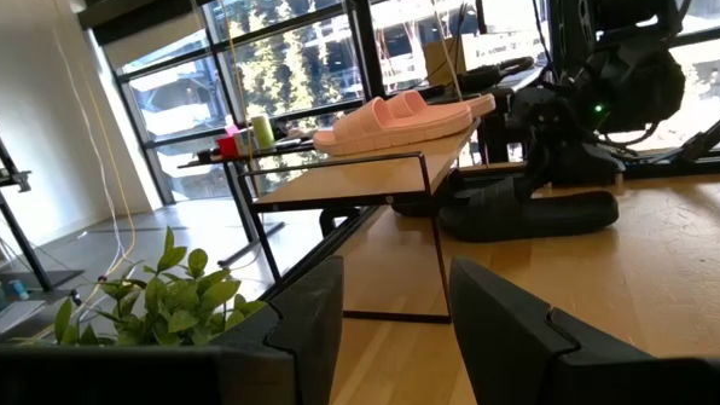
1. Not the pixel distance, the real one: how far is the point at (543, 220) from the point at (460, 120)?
7.0 in
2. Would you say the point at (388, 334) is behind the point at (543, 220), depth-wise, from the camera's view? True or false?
false
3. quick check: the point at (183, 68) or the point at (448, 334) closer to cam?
the point at (448, 334)
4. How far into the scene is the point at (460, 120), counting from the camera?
22.0 in
